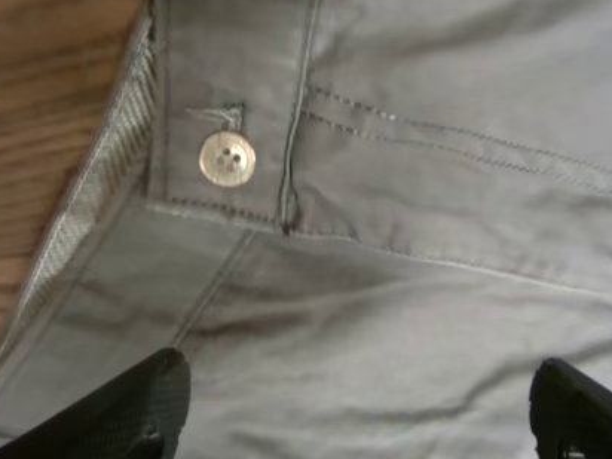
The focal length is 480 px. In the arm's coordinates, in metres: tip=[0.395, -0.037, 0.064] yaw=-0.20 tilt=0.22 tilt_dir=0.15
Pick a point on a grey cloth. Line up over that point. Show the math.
Grey cloth: at (538, 122)
Going straight down, the gripper lands at: (316, 225)
Error right in the picture ≈ 0.077 m
Error up in the picture ≈ 0.032 m
Picture right, in the arm's axes = (cos(yaw), sin(yaw)) = (cos(-0.20), sin(-0.20)) = (0.980, -0.199)
Picture up, in the arm's axes = (-sin(yaw), cos(yaw)) = (0.199, 0.980)
Move = error right × picture right + error up × picture up = 0.077 × (0.980, -0.199) + 0.032 × (0.199, 0.980) = (0.082, 0.016) m
Target = tip + move = (0.395, -0.037) + (0.082, 0.016) = (0.477, -0.021) m
Length of the move = √(0.082² + 0.016²) = 0.084 m
Lined up to begin with (within 0.02 m)? 0.084 ≥ 0.02, so no
